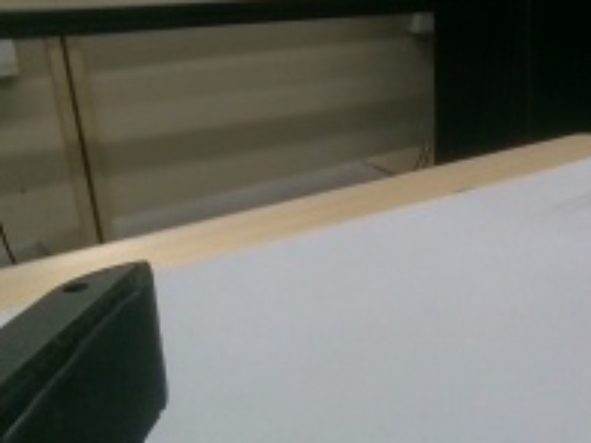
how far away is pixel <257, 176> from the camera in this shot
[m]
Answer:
I'd say 1.72 metres.
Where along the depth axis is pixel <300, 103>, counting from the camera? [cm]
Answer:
Its depth is about 169 centimetres.
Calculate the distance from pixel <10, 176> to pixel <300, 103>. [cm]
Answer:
My estimate is 67 centimetres.
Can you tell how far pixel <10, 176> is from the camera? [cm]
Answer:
Roughly 141 centimetres.
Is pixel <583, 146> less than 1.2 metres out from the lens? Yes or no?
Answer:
yes
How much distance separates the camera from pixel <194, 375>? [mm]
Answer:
About 306 millimetres from the camera.
